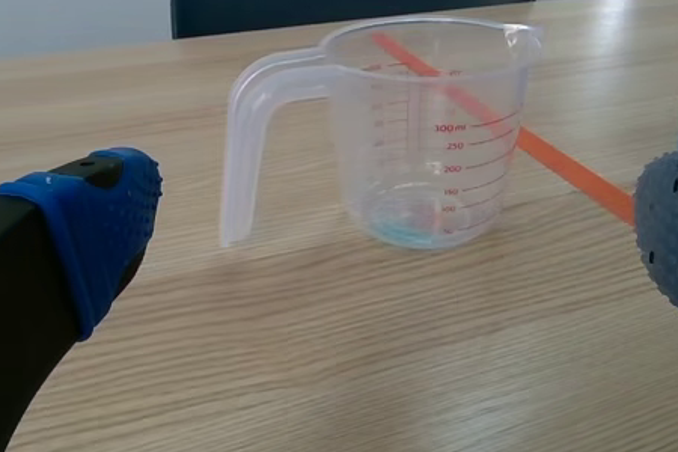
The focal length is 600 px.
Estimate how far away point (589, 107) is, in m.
0.420
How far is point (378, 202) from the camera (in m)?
0.261
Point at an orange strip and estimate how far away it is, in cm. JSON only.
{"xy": [604, 193], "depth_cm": 31.3}
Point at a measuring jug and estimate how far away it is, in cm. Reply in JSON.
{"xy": [424, 91], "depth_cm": 21.7}
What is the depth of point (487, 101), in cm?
22.4
